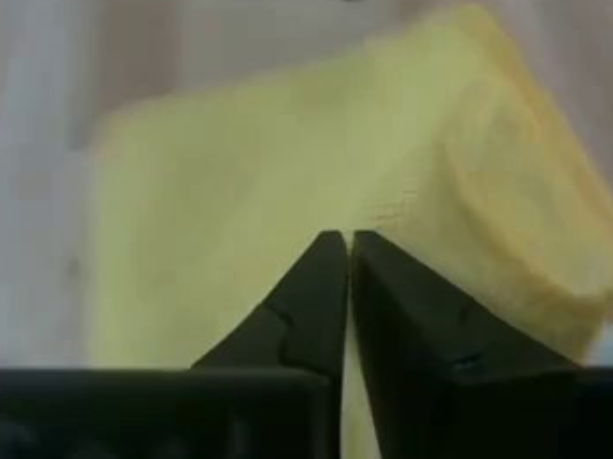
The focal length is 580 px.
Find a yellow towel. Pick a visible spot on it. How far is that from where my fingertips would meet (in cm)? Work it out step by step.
Where the fingertips would meet: at (347, 250), depth ≈ 10.9 cm
Yellow towel: at (405, 140), depth ≈ 18.0 cm
Ahead = object depth - fingertip depth = 18.0 - 10.9 = 7.1 cm
Right of the fingertips ≈ 2.5 cm
Down from the fingertips ≈ -2.2 cm
Distance = sqrt(ahead^2 + right^2 + down^2) = sqrt(7.1^2 + 2.5^2 + (-2.2)^2) = 7.8 cm
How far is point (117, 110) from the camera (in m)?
0.224
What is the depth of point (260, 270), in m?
0.172
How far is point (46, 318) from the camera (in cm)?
18.4
